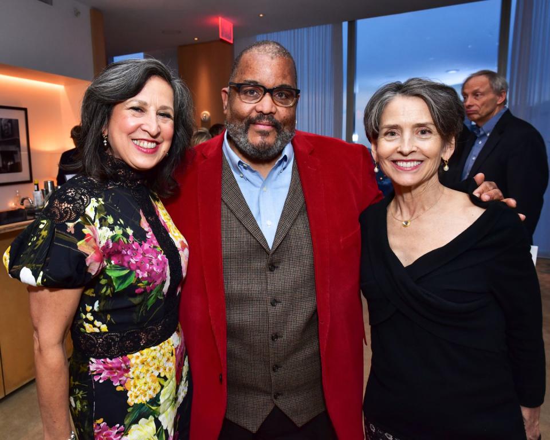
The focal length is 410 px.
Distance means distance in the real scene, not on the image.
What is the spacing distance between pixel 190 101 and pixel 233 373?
0.97 m

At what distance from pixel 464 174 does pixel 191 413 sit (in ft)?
9.33

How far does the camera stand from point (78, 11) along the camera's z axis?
530cm

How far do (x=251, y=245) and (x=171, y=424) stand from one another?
618mm

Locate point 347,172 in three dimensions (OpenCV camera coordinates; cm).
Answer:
(28, -18, 159)

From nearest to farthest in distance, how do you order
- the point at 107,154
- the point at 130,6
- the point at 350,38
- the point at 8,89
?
the point at 107,154, the point at 8,89, the point at 130,6, the point at 350,38

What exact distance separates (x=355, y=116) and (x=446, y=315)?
271 inches

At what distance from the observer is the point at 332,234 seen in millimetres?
1450

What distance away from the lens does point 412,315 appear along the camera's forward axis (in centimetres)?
120

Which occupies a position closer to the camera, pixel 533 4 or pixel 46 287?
pixel 46 287

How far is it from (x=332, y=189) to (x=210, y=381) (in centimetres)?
80

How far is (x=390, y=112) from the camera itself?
128cm

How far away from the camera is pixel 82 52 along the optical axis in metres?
5.42

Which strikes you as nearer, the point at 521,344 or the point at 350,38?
the point at 521,344

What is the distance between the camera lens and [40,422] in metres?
2.57

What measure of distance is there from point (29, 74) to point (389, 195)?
4.65m

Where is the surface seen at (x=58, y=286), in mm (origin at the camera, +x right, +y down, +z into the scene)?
(-537, 164, 1026)

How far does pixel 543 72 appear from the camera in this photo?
19.0 ft

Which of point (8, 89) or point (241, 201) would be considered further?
point (8, 89)

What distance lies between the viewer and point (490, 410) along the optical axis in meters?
1.17

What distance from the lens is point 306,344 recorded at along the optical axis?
1466mm

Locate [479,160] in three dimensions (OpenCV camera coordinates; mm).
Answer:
(1506, -442, 3047)

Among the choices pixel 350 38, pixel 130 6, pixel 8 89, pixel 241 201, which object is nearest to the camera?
pixel 241 201
